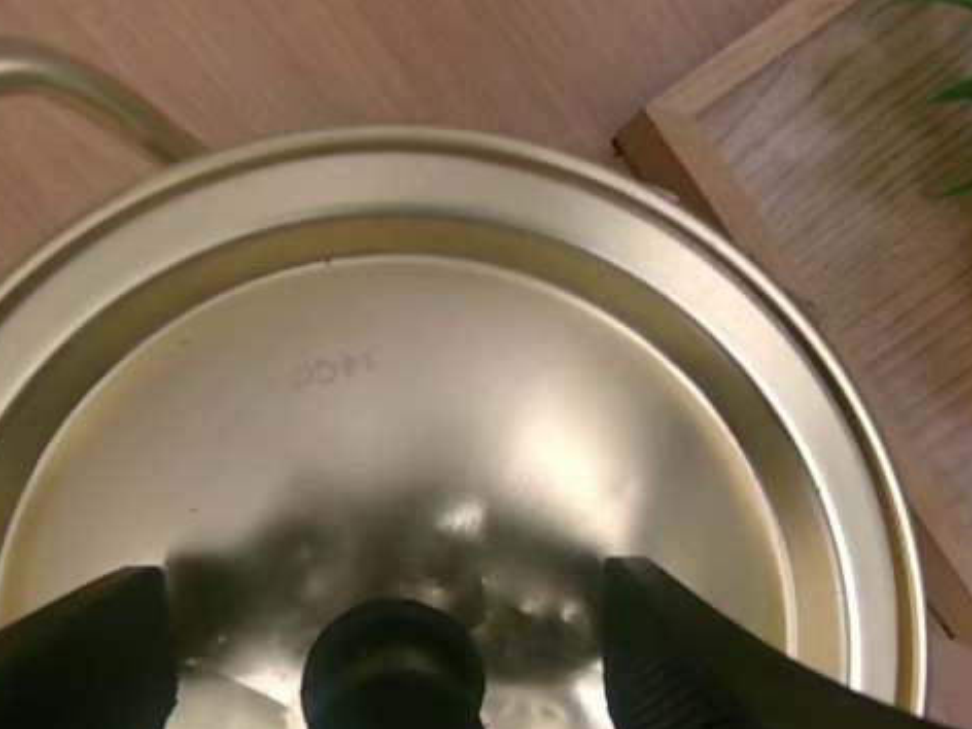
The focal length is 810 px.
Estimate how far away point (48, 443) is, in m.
0.125
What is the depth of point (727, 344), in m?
0.130
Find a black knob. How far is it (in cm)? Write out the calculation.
Position in the image: (392, 717)
Edges: (305, 720), (480, 720)
Span in the image = 480 - 305 = 175 px
Actual span ≈ 2.3 cm
Distance = focal length · actual span / span in the image = 810 · 2.3 / 175 = 10.6 cm
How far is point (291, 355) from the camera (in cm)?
12.7
